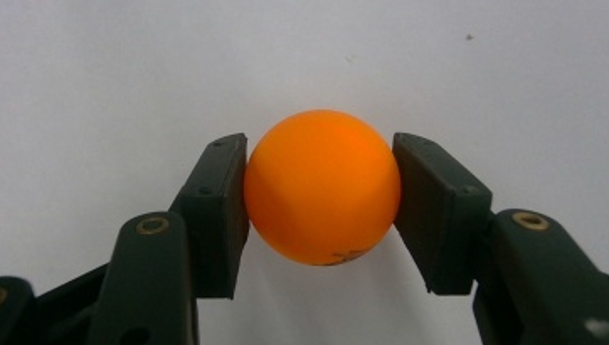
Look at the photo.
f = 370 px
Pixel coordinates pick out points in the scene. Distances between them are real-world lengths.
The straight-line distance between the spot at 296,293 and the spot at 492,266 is eight centimetres.
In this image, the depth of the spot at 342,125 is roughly ten centimetres.
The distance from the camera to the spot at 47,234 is fourteen centimetres.
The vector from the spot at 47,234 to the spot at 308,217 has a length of twelve centimetres.
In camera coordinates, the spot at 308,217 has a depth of nine centimetres.
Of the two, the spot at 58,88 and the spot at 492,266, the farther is the spot at 58,88.
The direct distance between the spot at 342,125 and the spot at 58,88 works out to thirteen centimetres.
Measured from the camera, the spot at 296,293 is fourteen centimetres away.
